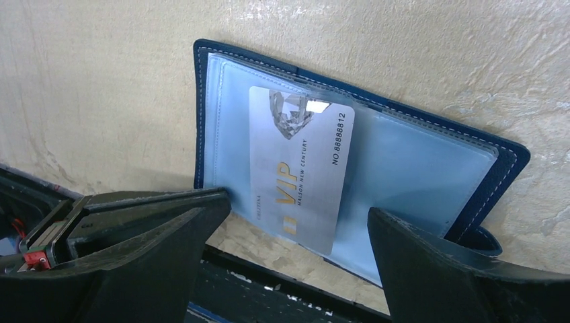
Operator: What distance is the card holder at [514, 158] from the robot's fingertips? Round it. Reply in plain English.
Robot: The gap from the gripper tips to the card holder at [514, 158] is around 10 centimetres.
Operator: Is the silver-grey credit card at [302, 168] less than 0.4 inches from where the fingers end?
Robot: No
